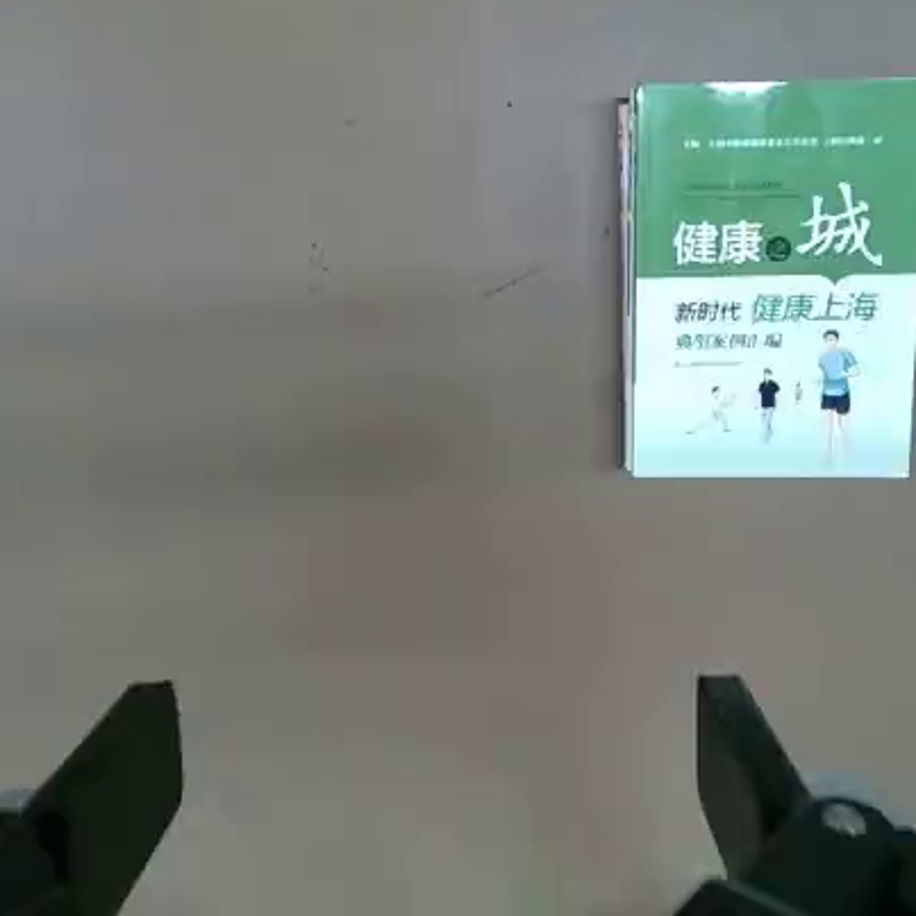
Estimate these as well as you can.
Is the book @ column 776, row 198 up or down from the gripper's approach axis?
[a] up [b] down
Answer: a
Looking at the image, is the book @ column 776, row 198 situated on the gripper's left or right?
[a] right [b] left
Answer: a
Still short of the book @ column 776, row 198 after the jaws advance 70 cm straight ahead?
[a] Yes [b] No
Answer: b
